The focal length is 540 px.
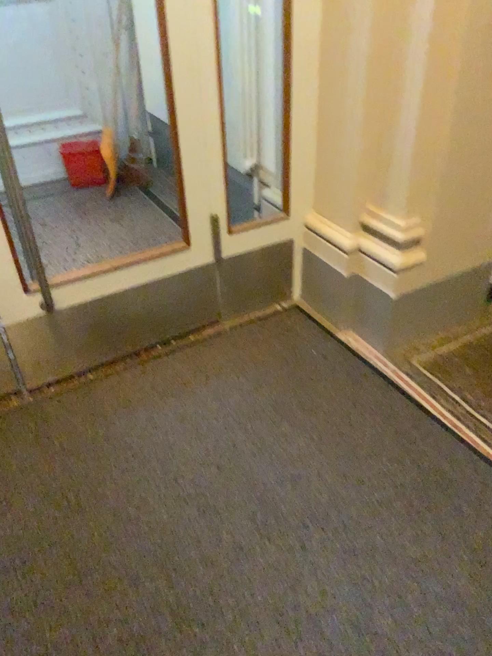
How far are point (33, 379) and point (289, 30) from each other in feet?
5.21

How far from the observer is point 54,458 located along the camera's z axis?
70.9 inches

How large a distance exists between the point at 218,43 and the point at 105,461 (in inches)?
73.8

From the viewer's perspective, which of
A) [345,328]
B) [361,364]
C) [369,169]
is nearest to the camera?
[369,169]

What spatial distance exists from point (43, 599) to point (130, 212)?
2535 mm

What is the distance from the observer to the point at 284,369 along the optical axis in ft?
7.01

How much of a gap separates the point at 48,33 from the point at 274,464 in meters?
3.26

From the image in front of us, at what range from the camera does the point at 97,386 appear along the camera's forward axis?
2102 mm

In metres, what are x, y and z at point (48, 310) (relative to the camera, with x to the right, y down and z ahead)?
(-0.70, -0.04, 1.95)

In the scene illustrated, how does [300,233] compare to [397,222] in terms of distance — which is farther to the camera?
[300,233]

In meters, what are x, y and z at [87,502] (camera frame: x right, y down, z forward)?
(-0.48, 0.55, 1.66)

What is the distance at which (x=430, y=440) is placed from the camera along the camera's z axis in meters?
1.81

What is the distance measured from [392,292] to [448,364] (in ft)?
1.24

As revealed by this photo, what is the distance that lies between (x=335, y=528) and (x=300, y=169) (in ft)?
4.50

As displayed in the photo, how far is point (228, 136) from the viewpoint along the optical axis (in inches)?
106

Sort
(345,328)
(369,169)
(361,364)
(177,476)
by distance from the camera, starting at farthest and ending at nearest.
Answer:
(345,328) → (361,364) → (369,169) → (177,476)

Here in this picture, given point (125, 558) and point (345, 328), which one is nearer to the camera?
point (125, 558)

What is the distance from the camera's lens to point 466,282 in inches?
87.0

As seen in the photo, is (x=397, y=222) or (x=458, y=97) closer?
(x=458, y=97)

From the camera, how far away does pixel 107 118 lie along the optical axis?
3.96m

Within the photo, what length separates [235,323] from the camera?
236 centimetres

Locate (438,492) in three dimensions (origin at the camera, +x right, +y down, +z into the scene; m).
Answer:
(0.58, 0.52, 1.65)

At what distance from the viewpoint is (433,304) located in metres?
2.24
